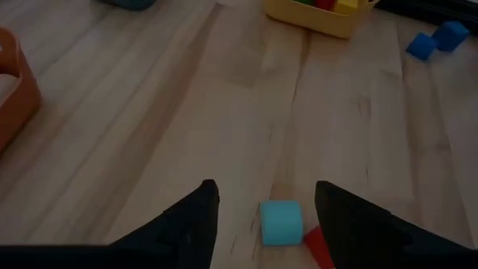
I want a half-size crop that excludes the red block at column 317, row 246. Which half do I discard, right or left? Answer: right
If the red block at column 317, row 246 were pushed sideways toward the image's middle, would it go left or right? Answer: left
